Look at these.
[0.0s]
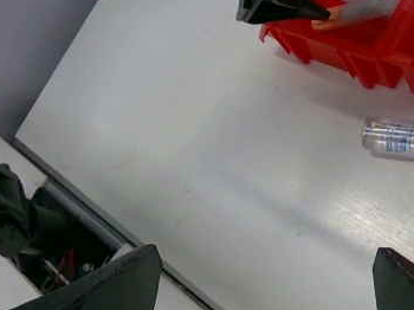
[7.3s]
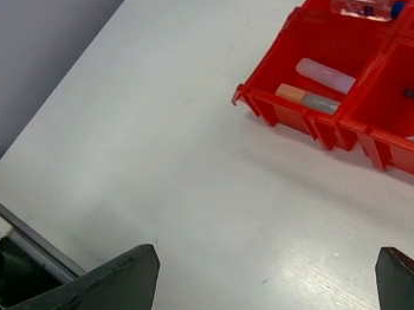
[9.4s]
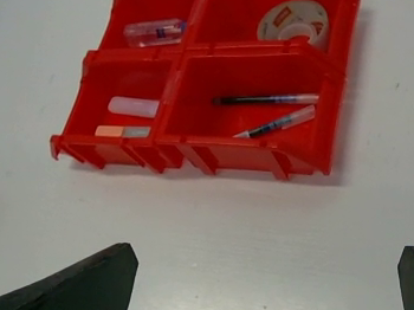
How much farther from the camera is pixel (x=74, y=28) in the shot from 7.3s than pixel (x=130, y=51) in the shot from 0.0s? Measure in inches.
7.5 inches.
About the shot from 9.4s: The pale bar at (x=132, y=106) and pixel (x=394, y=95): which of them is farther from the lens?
The pale bar at (x=132, y=106).
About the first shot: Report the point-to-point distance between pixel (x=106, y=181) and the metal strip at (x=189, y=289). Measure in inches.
8.5 inches.
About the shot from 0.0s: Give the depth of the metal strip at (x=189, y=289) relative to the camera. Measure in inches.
20.2 inches.
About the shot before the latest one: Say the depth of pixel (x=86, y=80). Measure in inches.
33.1 inches.
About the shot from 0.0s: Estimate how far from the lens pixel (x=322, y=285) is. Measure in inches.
16.7 inches.
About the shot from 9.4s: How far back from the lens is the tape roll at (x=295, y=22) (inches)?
22.8 inches.
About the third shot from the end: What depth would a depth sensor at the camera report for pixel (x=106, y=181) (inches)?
25.9 inches.
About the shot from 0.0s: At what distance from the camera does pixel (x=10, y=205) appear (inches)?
21.6 inches.
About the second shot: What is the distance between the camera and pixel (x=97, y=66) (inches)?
33.3 inches.
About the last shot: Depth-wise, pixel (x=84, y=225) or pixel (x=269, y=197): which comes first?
Pixel (x=269, y=197).
